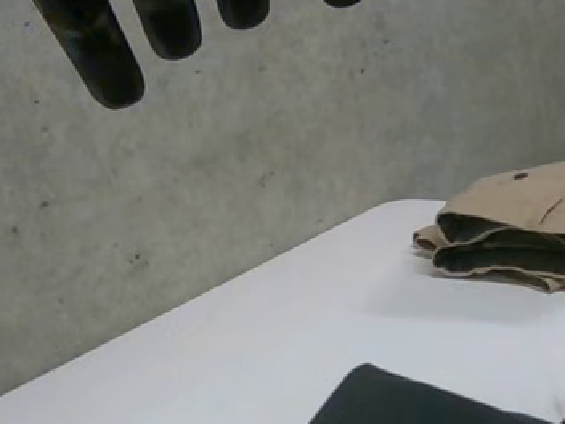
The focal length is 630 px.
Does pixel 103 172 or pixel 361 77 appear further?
pixel 361 77

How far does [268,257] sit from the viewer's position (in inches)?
34.57

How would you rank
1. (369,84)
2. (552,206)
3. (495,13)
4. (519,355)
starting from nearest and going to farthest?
1. (519,355)
2. (552,206)
3. (369,84)
4. (495,13)

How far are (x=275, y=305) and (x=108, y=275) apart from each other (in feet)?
0.634

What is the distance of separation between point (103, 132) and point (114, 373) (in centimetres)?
26.3

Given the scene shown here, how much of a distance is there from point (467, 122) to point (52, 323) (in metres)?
0.797

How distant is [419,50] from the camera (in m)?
1.057

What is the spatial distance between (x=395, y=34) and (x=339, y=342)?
0.616 metres

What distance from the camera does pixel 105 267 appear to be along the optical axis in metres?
0.735

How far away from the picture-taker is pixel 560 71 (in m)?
1.367

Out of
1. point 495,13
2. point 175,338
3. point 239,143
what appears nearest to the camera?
point 175,338

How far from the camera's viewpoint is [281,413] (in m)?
0.484

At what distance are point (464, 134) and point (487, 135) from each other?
0.257 ft

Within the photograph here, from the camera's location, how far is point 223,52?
821 mm

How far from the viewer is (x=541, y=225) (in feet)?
1.791

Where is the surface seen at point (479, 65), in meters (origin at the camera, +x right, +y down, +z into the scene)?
(0.371, -0.278, 1.166)

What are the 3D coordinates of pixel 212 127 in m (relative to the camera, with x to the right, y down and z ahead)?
(-0.085, -0.105, 0.815)

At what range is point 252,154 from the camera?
854 mm

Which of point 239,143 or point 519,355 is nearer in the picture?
point 519,355

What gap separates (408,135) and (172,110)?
43.5 centimetres

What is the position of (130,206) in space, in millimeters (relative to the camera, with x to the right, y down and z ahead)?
(-171, -6, 751)

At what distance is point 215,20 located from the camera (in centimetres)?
80.7

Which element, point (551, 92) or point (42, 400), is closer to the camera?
point (42, 400)
